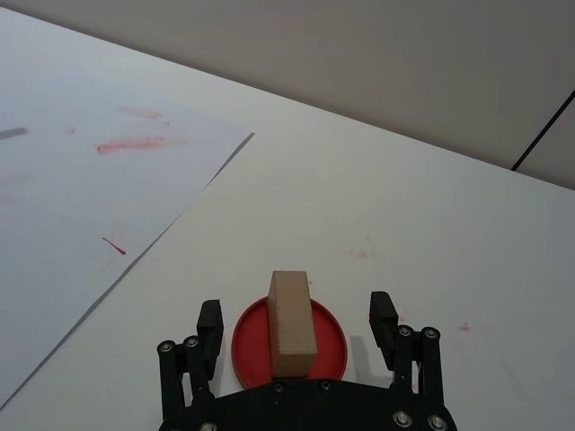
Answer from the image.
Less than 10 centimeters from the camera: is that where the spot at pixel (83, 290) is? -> no
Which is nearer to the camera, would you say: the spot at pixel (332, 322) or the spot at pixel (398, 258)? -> the spot at pixel (332, 322)
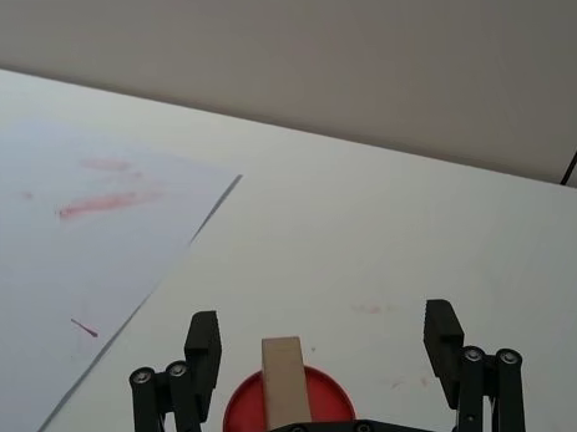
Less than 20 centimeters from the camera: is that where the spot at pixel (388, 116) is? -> no
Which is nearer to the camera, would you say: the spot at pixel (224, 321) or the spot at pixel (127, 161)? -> the spot at pixel (224, 321)
